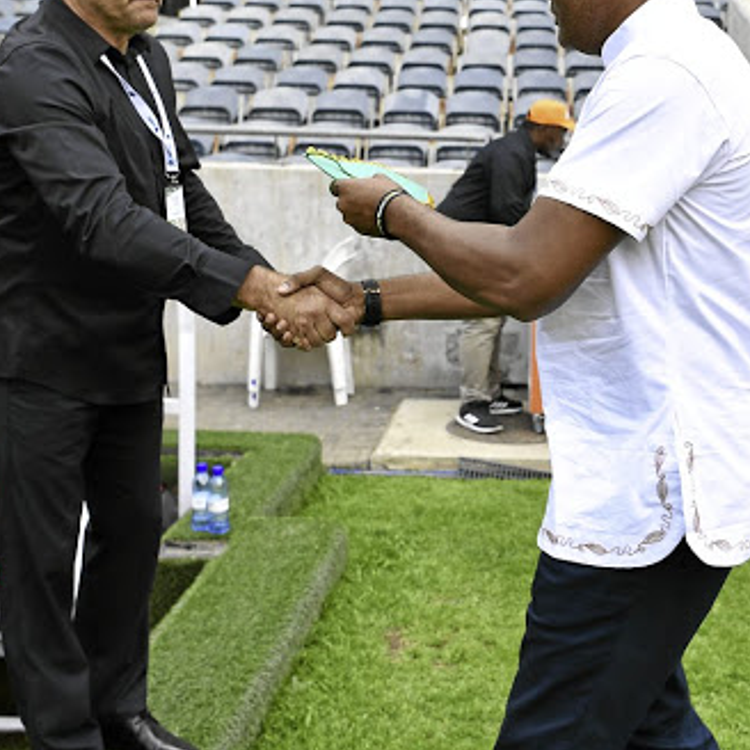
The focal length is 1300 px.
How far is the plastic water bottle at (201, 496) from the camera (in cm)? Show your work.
Edges: (200, 461), (199, 532)
Real size ≈ 28.2 cm
Size in the image = √((200 − 199)² + (532 − 461)²) = 71 px
Depth = focal length × real size / size in the image = 1300 × 28.2 / 71 = 516.3 cm
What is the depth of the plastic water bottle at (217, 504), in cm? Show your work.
Edges: (219, 464), (219, 536)
Real size ≈ 28.5 cm
Size in the image = 536 − 464 = 72 px
Depth = focal length × real size / size in the image = 1300 × 28.5 / 72 = 514.6 cm
